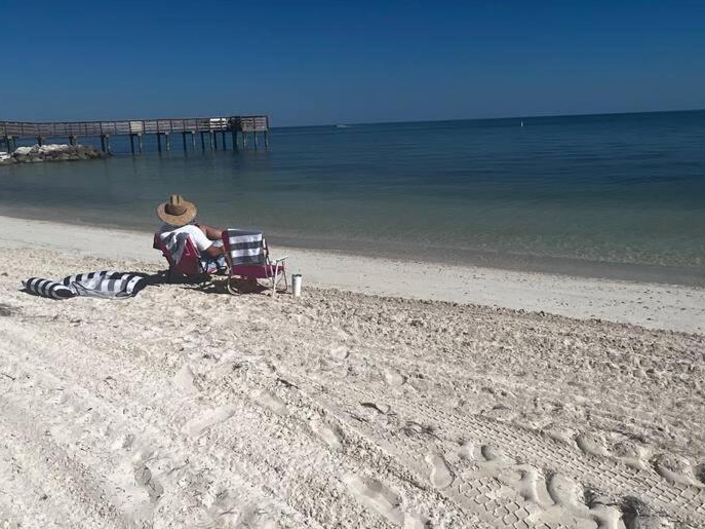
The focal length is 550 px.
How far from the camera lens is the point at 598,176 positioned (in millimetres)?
23018

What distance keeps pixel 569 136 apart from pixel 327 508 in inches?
2612

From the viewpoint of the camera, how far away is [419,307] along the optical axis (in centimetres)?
613

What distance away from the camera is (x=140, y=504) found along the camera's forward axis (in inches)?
102

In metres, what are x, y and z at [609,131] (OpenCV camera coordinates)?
(31.24, -16.12, 69.14)

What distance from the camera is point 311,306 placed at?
19.6 feet

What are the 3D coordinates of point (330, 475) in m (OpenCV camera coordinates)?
(-0.12, 1.14, 2.92)

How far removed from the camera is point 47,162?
38.5m

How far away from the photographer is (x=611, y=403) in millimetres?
3830

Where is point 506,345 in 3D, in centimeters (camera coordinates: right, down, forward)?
(135, 72, 488)

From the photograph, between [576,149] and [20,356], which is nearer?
[20,356]

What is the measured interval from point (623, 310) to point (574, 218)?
7612 millimetres

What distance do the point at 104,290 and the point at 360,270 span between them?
3655mm

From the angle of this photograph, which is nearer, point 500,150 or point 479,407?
point 479,407

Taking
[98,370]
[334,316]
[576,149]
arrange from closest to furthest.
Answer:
[98,370] → [334,316] → [576,149]

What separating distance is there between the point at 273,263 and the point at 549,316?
3.21 metres

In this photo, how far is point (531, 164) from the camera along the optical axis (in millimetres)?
29333

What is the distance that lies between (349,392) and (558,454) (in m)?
1.40

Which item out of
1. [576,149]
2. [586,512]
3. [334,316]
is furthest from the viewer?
[576,149]

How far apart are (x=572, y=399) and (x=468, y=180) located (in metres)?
19.5

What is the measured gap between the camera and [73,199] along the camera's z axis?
1893cm

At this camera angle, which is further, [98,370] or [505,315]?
[505,315]

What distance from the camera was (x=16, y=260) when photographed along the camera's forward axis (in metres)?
8.21
